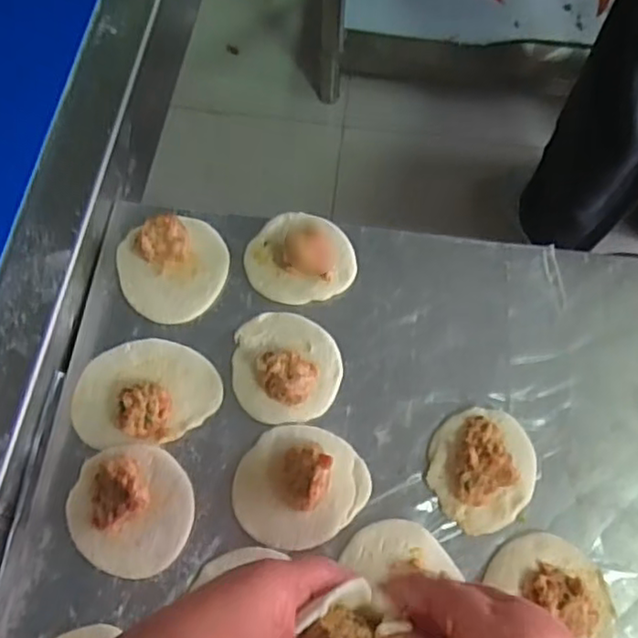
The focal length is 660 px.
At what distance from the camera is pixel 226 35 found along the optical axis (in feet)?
5.758

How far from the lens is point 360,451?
1.692ft

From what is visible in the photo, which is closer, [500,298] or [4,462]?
[4,462]

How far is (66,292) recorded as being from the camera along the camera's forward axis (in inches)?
20.94

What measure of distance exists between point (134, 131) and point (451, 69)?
46.18 inches

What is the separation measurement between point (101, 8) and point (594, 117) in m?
0.788

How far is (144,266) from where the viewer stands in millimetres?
552

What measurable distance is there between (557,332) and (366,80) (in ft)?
3.946

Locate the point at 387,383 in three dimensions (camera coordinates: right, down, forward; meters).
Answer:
(0.056, 0.053, 0.542)

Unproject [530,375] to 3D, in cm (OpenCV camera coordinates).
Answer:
(17.5, 4.6, 54.2)

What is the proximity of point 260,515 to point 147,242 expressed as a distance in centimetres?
24.2

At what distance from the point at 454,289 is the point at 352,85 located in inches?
45.70

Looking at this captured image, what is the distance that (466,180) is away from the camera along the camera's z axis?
1501 millimetres

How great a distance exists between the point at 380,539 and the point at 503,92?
1.421 m

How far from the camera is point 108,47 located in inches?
24.71

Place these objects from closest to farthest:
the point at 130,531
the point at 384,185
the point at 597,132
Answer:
the point at 130,531 < the point at 597,132 < the point at 384,185

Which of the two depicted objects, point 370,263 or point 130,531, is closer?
point 130,531

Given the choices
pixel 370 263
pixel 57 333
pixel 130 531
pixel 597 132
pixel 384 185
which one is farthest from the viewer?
pixel 384 185

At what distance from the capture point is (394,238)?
1.955 feet

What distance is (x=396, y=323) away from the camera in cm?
56.5

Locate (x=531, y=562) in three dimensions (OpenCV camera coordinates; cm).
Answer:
(15.5, 17.8, 47.9)

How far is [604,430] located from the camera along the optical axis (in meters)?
0.525

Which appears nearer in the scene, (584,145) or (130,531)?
(130,531)
